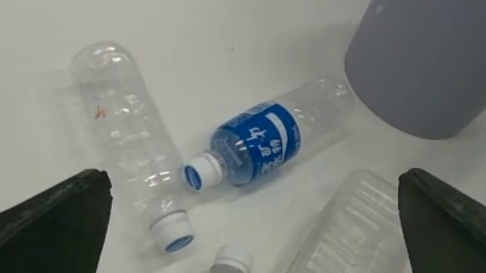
Q: Of the slim bottle at pixel column 141, row 155 or the blue-labelled bottle at pixel column 289, row 127, which one would someone be wrong to call the one on the left in this photo?
A: The blue-labelled bottle
Q: If the column index for the blue-labelled bottle at pixel column 289, row 127 were accidentally copied from the slim bottle at pixel column 141, row 155, would it be too large or too small, with columns numbered left to right?
A: Too small
